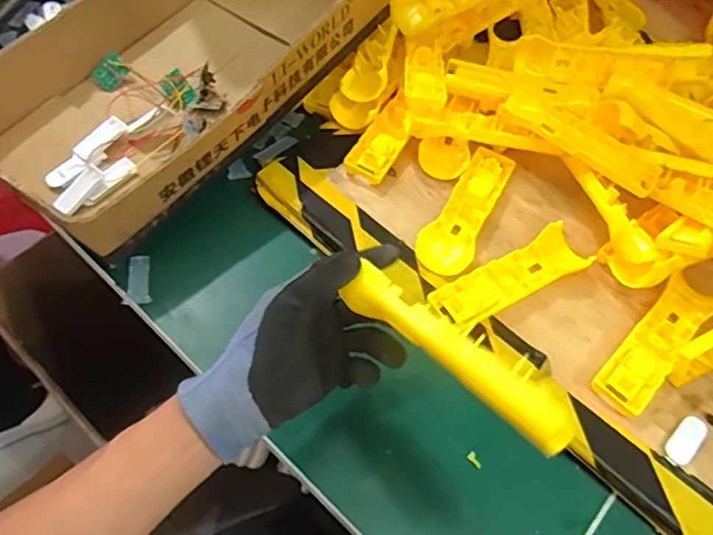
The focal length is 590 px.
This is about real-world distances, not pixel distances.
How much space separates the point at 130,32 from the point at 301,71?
219 mm

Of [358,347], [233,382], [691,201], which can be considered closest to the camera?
[233,382]

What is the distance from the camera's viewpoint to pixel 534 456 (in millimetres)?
467

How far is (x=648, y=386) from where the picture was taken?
1.580ft

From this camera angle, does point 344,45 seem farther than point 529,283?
Yes

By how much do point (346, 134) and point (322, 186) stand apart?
2.93 inches

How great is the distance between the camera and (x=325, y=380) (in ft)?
1.327

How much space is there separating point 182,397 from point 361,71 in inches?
16.47

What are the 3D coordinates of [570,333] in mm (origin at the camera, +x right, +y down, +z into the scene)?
(190, 58, 520)

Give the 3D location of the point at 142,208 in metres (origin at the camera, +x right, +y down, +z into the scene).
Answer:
(-0.180, -0.049, 0.494)

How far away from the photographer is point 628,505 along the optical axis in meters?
0.455

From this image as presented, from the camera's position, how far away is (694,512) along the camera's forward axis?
442 millimetres

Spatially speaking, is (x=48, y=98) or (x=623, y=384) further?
(x=48, y=98)

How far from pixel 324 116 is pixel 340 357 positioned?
33.0 cm

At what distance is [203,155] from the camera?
1.709 ft

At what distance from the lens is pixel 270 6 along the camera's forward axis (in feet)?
2.329

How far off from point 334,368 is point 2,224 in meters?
0.772

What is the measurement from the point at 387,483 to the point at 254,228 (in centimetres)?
26.2

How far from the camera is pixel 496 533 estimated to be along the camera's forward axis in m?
0.438

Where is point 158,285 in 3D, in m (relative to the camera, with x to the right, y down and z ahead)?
(-0.178, 0.016, 0.527)

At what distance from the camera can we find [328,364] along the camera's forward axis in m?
0.406

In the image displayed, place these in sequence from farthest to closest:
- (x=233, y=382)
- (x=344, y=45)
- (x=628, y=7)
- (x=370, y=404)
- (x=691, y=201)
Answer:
(x=628, y=7)
(x=344, y=45)
(x=691, y=201)
(x=370, y=404)
(x=233, y=382)

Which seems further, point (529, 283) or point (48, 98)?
point (48, 98)
